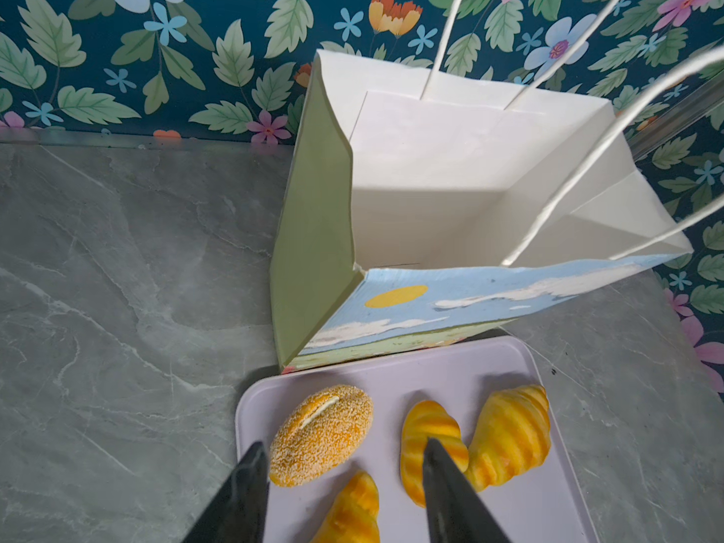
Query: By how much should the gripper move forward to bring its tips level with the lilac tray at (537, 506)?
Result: Along where the gripper points, the separation between its tips and the lilac tray at (537, 506) is 16.4 cm.
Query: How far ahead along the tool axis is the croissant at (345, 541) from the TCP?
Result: Along the tool axis, the croissant at (345, 541) sits beyond the tool tip by 9.6 cm.
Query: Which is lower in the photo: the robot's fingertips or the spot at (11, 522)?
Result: In the photo, the spot at (11, 522) appears lower than the robot's fingertips.
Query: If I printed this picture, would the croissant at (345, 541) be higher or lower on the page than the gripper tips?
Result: The croissant at (345, 541) is lower in the picture.
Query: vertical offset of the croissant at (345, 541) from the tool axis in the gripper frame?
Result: The gripper's vertical error to the croissant at (345, 541), expressed in its own frame, is 23.5 cm down.
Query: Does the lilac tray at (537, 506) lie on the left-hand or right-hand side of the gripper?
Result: With respect to the fingers, the lilac tray at (537, 506) is located on the right.
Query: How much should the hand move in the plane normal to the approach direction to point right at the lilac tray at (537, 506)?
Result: To center the lilac tray at (537, 506) on the tool axis, the gripper moves 22.3 cm to the right and 31.4 cm down.
